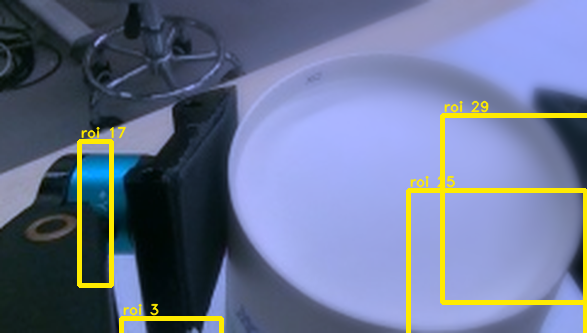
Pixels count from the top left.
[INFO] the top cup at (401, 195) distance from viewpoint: 83 mm
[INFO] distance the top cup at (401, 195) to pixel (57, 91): 1429 mm
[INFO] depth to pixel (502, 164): 87 mm
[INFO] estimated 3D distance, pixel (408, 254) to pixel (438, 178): 16 mm
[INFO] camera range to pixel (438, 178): 86 mm
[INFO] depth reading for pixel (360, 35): 466 mm
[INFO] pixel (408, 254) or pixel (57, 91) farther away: Pixel (57, 91)
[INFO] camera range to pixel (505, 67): 408 mm
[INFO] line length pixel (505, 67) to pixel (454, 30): 73 mm
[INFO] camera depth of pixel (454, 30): 461 mm
